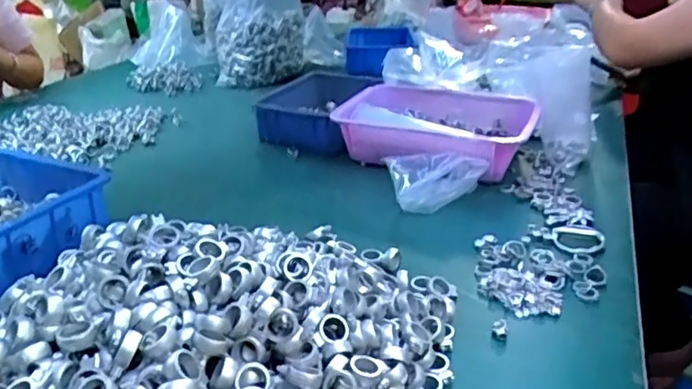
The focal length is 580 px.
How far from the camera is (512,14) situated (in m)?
1.17

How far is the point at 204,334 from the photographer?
0.42 metres

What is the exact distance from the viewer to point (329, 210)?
0.80 meters

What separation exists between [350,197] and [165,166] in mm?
342

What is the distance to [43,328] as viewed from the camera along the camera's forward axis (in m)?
0.41

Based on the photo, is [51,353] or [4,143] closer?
[51,353]

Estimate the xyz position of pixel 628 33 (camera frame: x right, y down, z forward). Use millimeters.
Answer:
(416, -237, 856)

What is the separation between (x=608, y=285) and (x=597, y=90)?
566mm

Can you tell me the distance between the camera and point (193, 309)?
460 mm

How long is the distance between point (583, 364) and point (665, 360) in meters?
0.76

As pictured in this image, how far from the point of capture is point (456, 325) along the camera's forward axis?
1.818ft

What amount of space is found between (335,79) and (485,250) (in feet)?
1.92

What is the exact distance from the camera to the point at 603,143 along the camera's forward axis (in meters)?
0.91

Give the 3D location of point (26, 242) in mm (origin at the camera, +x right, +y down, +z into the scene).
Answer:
(-347, 52, 631)

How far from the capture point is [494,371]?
511mm

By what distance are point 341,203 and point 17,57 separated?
37.55 inches

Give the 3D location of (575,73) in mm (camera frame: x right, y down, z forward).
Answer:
(322, -170, 814)

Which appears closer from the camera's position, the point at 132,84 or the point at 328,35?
the point at 132,84

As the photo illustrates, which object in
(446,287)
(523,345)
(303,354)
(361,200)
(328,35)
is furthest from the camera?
(328,35)

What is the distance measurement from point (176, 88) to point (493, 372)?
1044 millimetres

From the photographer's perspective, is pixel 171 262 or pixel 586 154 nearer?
pixel 171 262

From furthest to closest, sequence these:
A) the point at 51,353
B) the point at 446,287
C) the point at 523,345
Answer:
the point at 446,287, the point at 523,345, the point at 51,353

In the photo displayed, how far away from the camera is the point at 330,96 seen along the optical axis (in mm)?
1182
